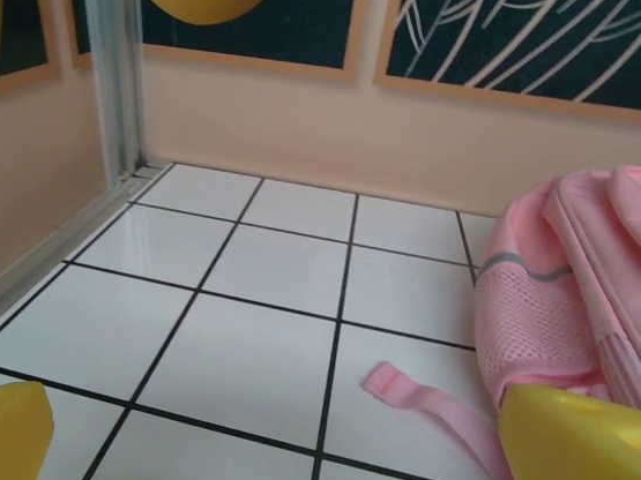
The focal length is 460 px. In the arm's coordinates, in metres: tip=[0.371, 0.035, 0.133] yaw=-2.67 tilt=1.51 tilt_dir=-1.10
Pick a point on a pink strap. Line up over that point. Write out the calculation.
Pink strap: at (388, 383)
Spot straight below the gripper: below the picture
Offset right in the picture ≈ 0.076 m
Offset up in the picture ≈ 0.121 m
Picture right, in the arm's axes = (cos(yaw), sin(yaw)) = (cos(-2.67), sin(-2.67)) = (-0.891, -0.454)
Picture up, in the arm's axes = (-sin(yaw), cos(yaw)) = (0.454, -0.891)
Move = offset right × picture right + offset up × picture up = 0.076 × (-0.891, -0.454) + 0.121 × (0.454, -0.891) = (-0.013, -0.142) m
Goal = tip + move = (0.371, 0.035) + (-0.013, -0.142) = (0.358, -0.107) m
Distance to move = √((-0.013)² + (-0.142)²) = 0.143 m
Already lined up (within 0.02 m)? 0.143 ≥ 0.02, so no
